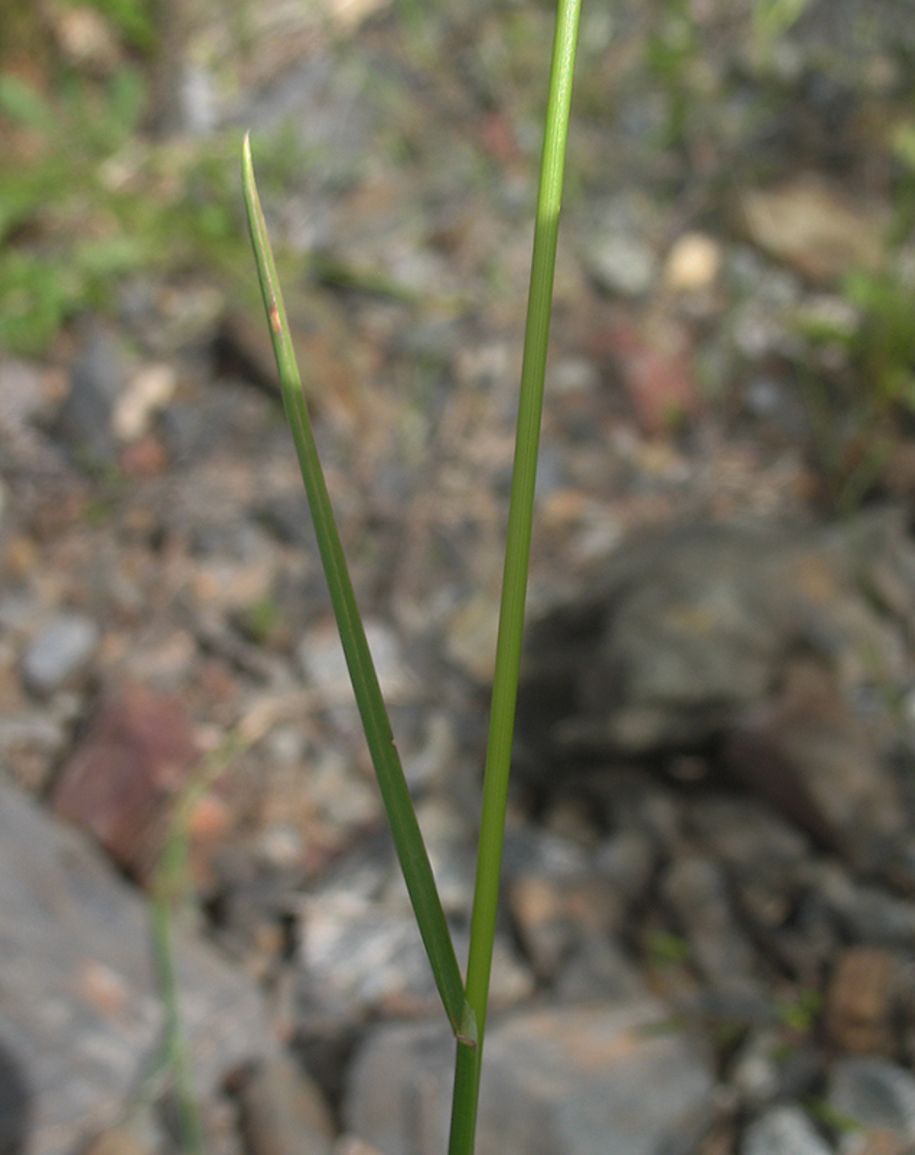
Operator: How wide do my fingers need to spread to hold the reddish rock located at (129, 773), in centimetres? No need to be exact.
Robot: 3 cm
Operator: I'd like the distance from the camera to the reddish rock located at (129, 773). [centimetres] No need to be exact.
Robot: 39 cm
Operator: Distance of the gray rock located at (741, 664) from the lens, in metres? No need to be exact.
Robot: 0.38 m
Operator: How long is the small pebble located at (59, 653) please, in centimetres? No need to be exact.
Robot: 3 cm
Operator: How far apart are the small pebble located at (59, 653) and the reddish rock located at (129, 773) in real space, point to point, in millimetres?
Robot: 56 mm
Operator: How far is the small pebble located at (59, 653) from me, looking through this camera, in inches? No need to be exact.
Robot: 17 in
